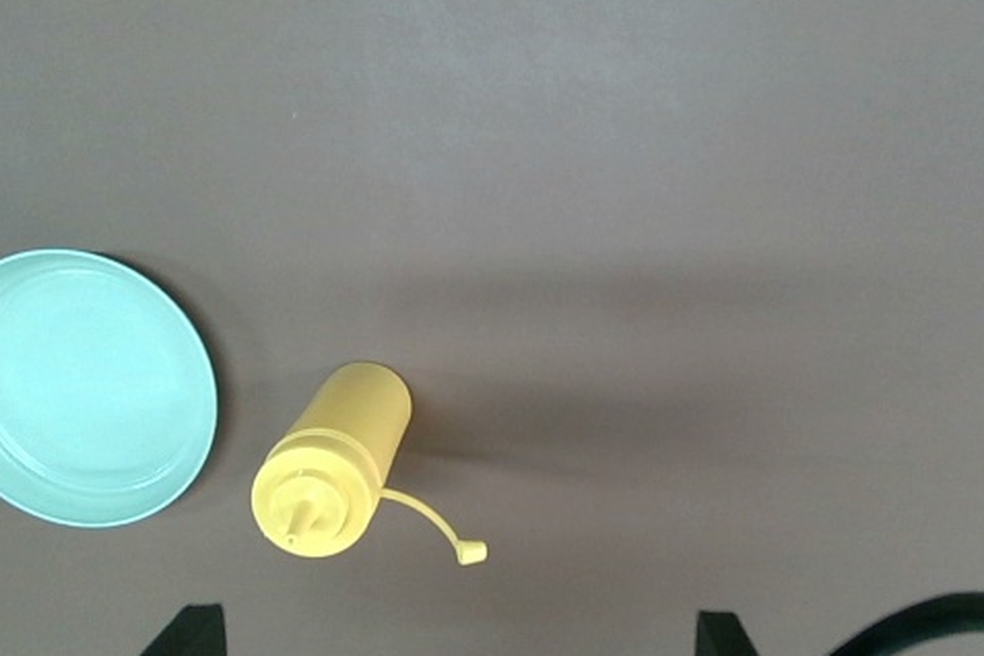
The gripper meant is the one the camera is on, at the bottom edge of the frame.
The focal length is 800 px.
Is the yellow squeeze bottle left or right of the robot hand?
Left.
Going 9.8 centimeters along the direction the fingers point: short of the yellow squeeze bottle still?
Yep.
